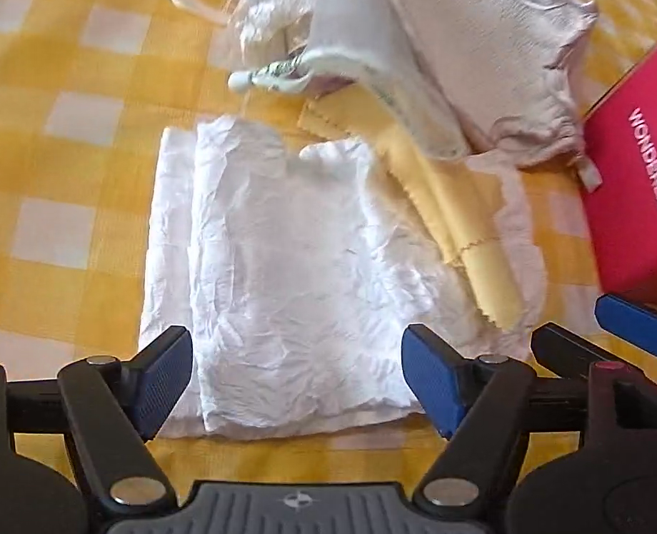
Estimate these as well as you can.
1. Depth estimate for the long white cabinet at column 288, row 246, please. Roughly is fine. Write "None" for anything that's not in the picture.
None
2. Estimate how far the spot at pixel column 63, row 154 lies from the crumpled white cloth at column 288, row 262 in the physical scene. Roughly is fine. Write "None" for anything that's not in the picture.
10 cm
